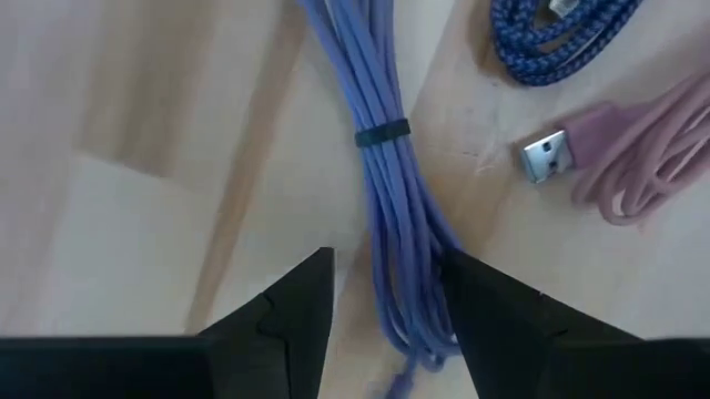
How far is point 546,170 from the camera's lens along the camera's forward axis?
0.352 ft

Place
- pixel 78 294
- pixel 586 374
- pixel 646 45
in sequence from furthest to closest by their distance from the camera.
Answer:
1. pixel 78 294
2. pixel 646 45
3. pixel 586 374

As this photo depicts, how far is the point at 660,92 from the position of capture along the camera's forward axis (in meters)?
0.10

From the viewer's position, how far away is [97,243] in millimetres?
122

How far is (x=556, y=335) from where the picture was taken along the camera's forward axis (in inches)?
2.31

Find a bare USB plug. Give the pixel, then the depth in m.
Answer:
[546,156], 0.106 m

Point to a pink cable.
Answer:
[649, 156]

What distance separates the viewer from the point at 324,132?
0.11 m

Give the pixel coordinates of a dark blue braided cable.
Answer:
[560,34]

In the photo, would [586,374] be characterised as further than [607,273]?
No

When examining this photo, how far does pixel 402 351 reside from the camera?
118 mm

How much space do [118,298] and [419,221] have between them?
0.356 ft

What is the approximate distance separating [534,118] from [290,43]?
0.07 meters

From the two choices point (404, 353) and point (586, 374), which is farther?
point (404, 353)

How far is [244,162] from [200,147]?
0.58 inches

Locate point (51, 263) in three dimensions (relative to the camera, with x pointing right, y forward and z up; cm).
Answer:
(-10.6, 12.4, -2.1)

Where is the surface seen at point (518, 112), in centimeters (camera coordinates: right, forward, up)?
(4.9, 10.7, 2.7)

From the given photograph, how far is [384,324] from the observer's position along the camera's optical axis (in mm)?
114

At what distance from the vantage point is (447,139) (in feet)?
0.36

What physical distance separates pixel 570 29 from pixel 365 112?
0.06m
